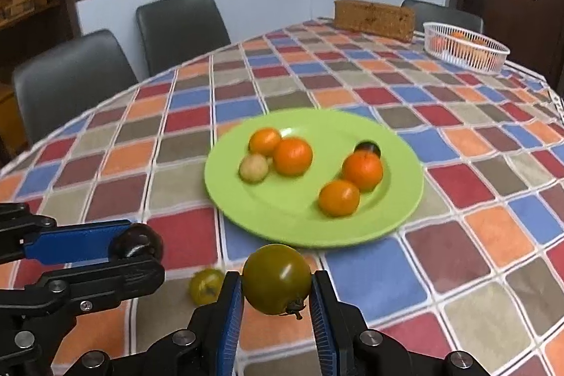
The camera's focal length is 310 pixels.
Q: which way should the white basket near (475, 52) move sideways to be horizontally centered in the image? one word please.
A: Left
Q: To bring the wicker box near (389, 21) over to the green tomato near (276, 277), does the robot need to move it down or up in the image?
A: Down
Q: Seen from the wrist camera, is moving the white basket near (475, 52) toward the dark purple fruit near (140, 239) a move to the right or to the left?
A: Left
Q: Which direction must the wicker box near (389, 21) be moved, horizontally, to be centred in the photograph?
A: Left
Q: To place the green tomato near (276, 277) at the white basket near (475, 52), which direction across the image would it travel, left or right?
A: Right
Q: quick one: does the green plate near (278, 210) move right or left to get to the white basket near (475, 52)?
A: Right
Q: Considering only the image's vertical axis, to reach the green plate near (278, 210), which way does the green tomato near (276, 277) need to move?
A: Up
